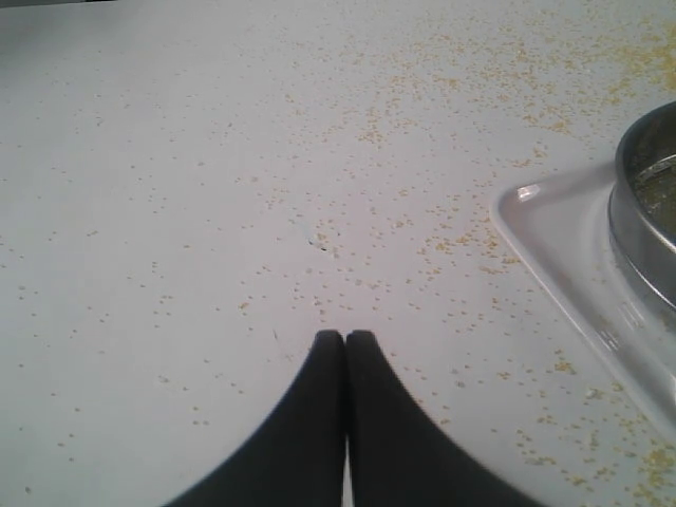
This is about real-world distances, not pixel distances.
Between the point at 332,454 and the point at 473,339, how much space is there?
8.52 inches

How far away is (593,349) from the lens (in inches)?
10.38

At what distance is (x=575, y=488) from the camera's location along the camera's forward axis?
0.717 feet

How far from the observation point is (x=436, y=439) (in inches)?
2.94

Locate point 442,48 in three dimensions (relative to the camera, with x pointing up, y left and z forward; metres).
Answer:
(0.179, -0.103, 0.515)

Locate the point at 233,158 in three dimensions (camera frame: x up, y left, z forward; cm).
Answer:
(5.6, 8.1, 40.7)

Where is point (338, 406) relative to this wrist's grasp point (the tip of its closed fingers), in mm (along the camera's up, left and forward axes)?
(3, 1, -34)

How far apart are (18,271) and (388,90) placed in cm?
31.9

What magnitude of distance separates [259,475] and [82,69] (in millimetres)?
570

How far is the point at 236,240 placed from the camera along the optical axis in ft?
1.114

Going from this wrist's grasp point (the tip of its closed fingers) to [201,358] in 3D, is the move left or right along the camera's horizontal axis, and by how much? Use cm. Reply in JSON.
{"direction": "left", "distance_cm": 7.4}

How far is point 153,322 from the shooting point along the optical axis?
0.973 ft

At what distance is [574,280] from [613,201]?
50 millimetres

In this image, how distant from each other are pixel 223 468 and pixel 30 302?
0.299m

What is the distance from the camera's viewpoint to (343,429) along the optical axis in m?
0.089

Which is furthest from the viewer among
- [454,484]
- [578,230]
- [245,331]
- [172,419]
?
[578,230]

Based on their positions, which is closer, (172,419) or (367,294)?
(172,419)

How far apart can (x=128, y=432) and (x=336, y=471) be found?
0.218 metres

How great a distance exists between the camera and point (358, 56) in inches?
20.31

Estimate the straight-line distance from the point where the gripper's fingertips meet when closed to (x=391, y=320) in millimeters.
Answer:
169

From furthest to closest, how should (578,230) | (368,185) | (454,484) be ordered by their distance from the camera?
(368,185) → (578,230) → (454,484)

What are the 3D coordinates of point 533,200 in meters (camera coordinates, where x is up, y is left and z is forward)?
(0.020, -0.129, 0.342)

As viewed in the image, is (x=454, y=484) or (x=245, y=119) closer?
(x=454, y=484)

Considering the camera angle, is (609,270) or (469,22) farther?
(469,22)

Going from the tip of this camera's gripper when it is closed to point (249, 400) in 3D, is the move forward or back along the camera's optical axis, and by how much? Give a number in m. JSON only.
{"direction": "forward", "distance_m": 0.138}

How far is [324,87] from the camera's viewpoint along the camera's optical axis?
0.478 m

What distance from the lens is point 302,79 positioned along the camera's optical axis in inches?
19.33
